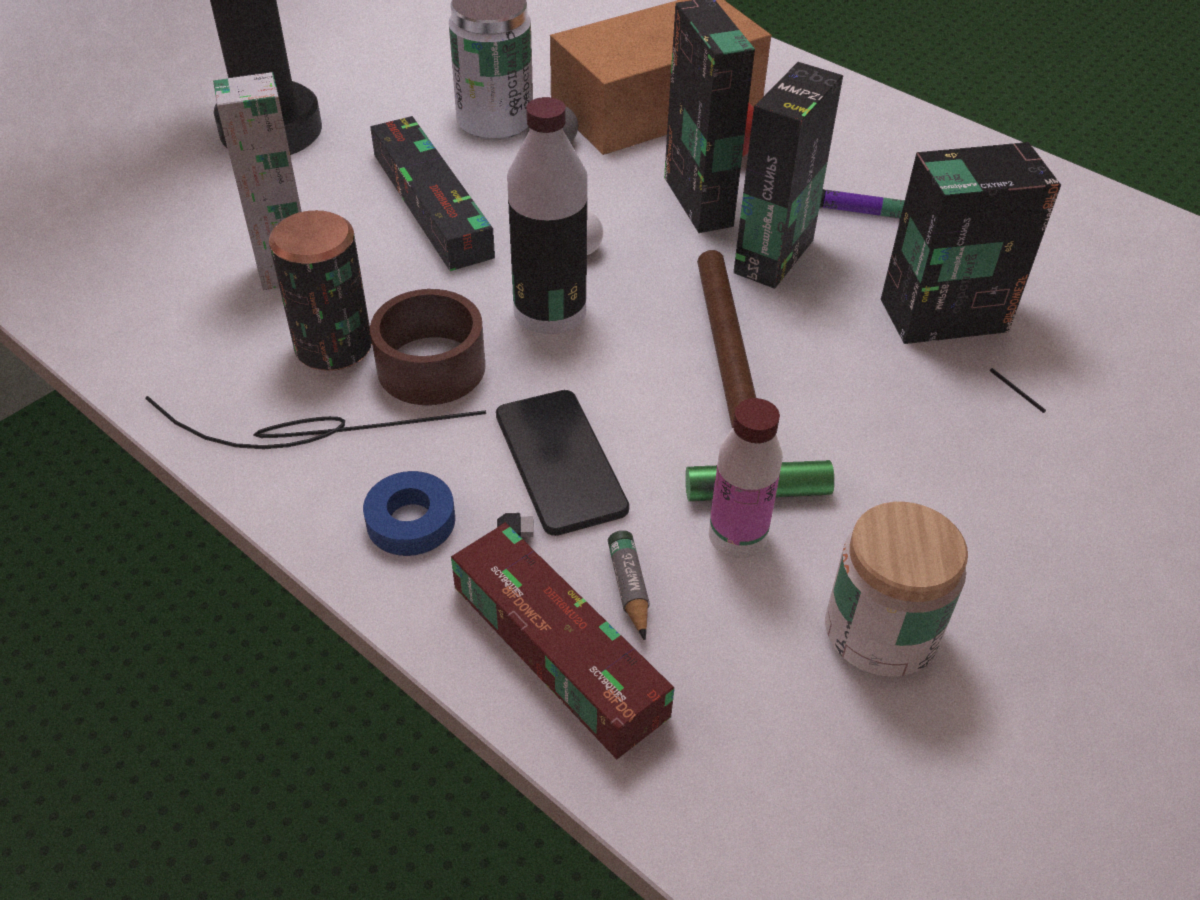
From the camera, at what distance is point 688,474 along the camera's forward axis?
2.939ft

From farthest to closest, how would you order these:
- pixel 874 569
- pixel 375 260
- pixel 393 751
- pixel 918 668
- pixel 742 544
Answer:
1. pixel 393 751
2. pixel 375 260
3. pixel 742 544
4. pixel 918 668
5. pixel 874 569

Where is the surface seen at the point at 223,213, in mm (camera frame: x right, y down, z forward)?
(-365, -229, 1148)

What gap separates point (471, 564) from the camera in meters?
0.81

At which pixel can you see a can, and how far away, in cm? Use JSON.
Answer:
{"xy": [321, 289], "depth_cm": 93.2}

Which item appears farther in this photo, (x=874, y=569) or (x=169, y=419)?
(x=169, y=419)

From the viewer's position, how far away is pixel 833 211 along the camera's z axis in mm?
1165

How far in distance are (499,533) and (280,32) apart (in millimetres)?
620

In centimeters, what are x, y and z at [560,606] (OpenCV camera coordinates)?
(-2.6, 10.5, 79.2)

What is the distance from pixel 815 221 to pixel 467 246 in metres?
0.33

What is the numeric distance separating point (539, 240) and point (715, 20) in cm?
26.8

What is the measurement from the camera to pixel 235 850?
1.44 m

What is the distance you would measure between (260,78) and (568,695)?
55.9 cm

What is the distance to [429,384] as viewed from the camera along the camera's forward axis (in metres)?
0.96

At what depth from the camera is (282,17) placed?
4.640ft

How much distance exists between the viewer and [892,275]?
103.9 centimetres

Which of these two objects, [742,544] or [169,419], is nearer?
[742,544]

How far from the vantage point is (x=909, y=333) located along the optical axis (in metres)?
1.02
